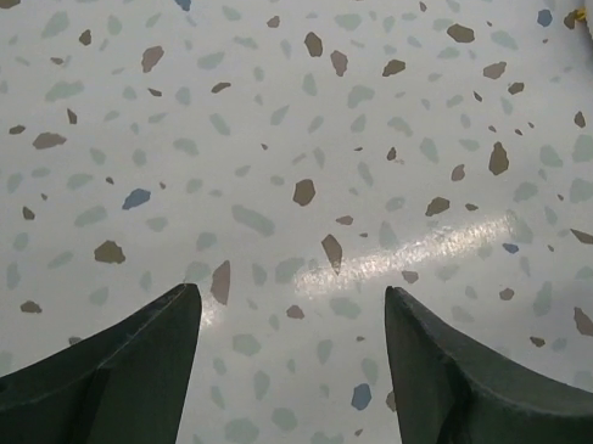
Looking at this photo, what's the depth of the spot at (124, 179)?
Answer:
317 mm
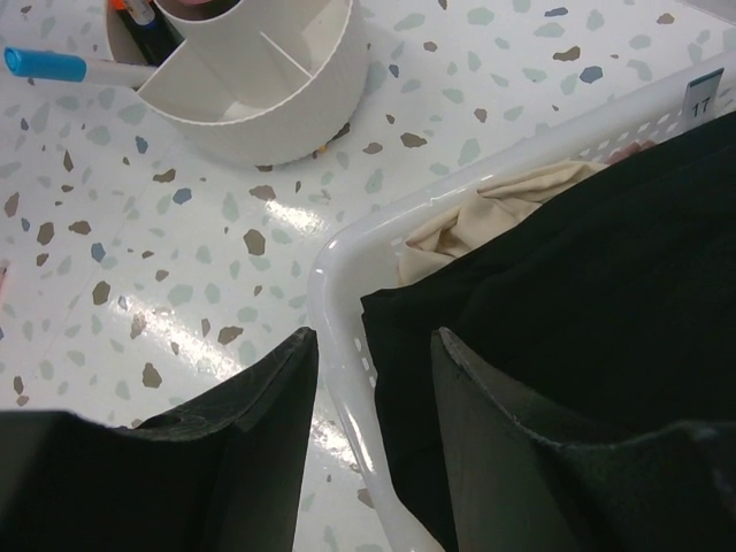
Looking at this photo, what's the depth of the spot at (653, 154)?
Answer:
191 mm
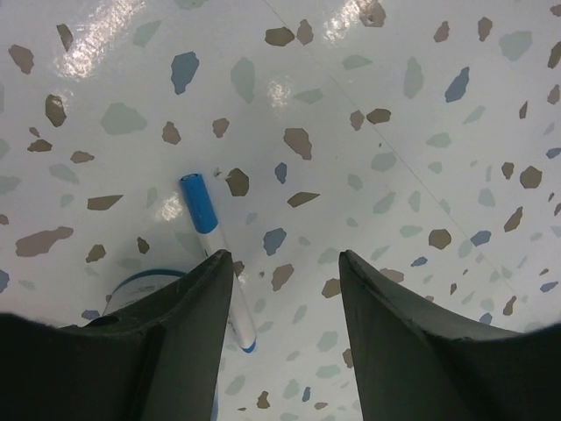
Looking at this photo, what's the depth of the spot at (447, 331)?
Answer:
62 mm
